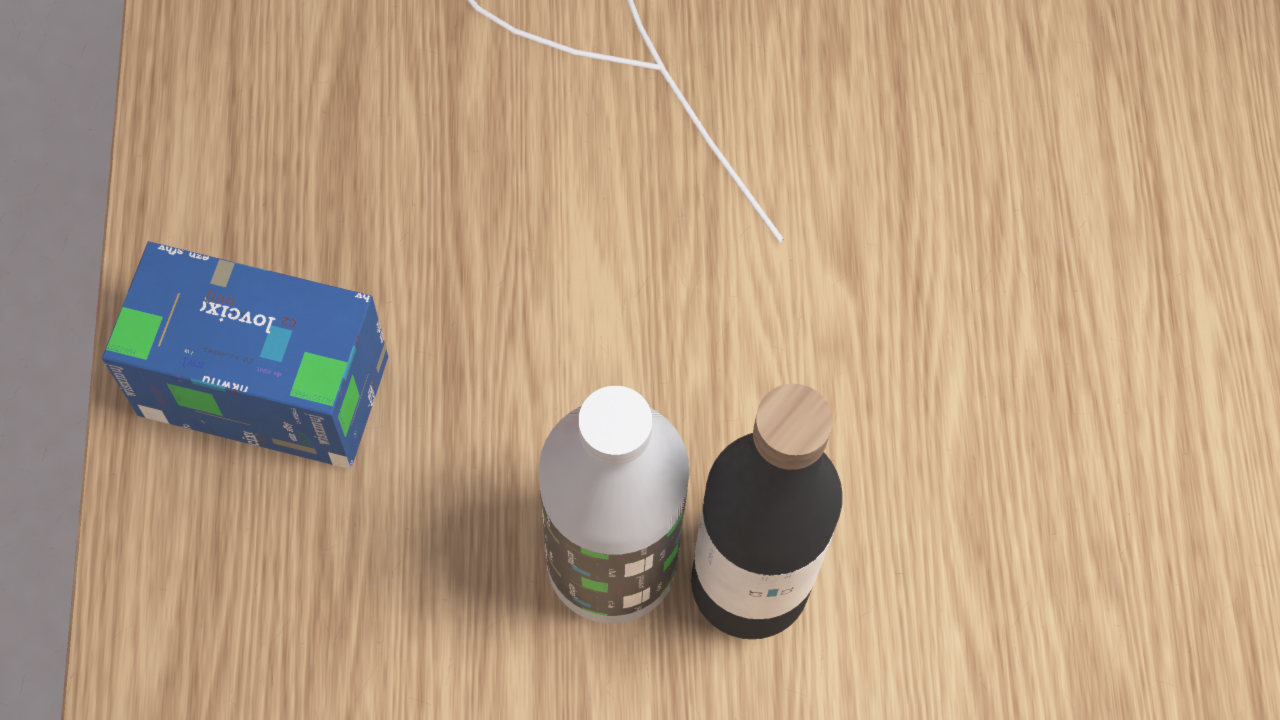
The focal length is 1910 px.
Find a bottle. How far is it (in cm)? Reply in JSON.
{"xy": [613, 505], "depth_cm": 80.8}
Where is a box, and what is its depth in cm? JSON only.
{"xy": [248, 354], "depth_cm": 91.6}
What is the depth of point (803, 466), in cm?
75.6
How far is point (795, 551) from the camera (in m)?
0.819
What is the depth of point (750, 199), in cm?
104.0
